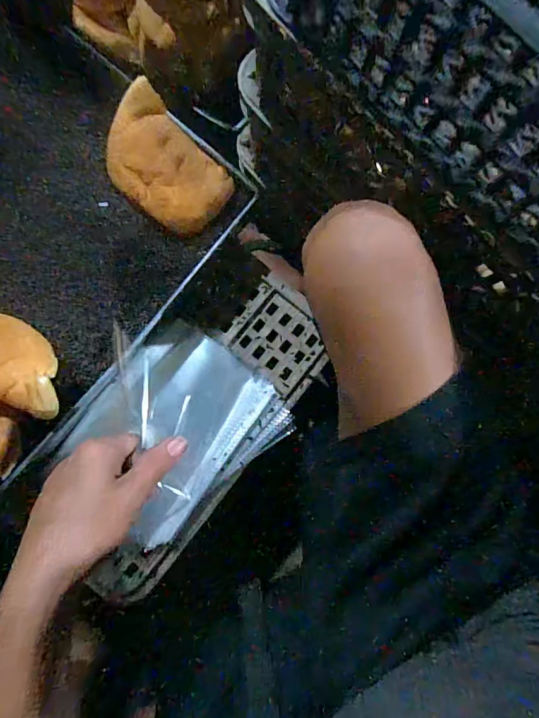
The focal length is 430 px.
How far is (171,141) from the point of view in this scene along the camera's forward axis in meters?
0.449

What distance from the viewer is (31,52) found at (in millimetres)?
535

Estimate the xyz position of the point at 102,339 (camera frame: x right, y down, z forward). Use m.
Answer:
(-0.182, -0.022, 0.471)

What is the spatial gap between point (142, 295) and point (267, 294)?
14.8 centimetres

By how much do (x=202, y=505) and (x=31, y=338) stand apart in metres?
0.247

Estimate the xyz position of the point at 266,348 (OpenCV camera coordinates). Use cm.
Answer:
(-0.3, -1.3, 52.5)

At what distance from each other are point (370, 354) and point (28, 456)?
0.342 metres

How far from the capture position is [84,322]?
465mm

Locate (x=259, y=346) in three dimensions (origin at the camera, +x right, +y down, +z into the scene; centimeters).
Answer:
(-1.2, -1.5, 52.3)

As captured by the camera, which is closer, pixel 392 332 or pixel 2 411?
pixel 392 332

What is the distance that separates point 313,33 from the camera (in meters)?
0.376

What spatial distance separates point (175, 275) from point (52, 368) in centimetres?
16.2

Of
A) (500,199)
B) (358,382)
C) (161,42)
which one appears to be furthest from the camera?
(161,42)

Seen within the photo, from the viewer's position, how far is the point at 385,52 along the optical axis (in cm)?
33.6

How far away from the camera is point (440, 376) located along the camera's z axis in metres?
0.311

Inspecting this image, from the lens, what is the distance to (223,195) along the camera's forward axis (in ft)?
1.553

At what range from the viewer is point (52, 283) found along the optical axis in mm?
455

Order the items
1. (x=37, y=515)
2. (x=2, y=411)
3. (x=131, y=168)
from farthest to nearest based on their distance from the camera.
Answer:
(x=131, y=168) → (x=2, y=411) → (x=37, y=515)

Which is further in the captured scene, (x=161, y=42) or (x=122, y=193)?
(x=161, y=42)

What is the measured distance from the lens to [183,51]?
0.591m

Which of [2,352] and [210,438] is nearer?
[2,352]

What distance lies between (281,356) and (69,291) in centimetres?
24.6

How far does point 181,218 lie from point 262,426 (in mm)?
251
